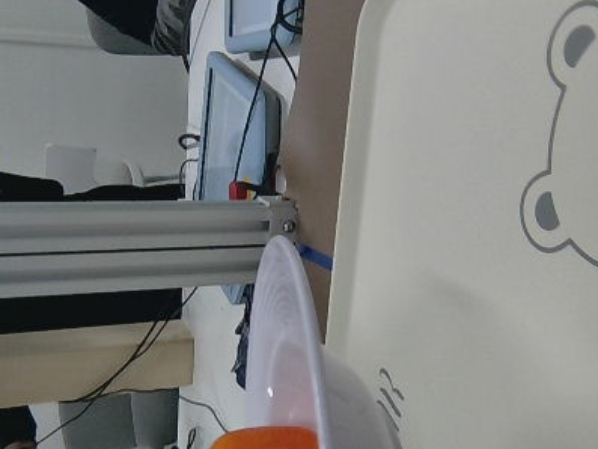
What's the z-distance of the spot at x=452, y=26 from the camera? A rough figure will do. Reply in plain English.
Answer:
Maybe 370 millimeters.
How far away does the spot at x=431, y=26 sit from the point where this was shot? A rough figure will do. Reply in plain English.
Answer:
I'd estimate 387 millimeters.
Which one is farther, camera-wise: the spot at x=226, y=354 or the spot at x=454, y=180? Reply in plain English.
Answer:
That's the spot at x=226, y=354.
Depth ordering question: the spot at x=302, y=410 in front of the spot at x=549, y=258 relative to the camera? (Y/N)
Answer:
Y
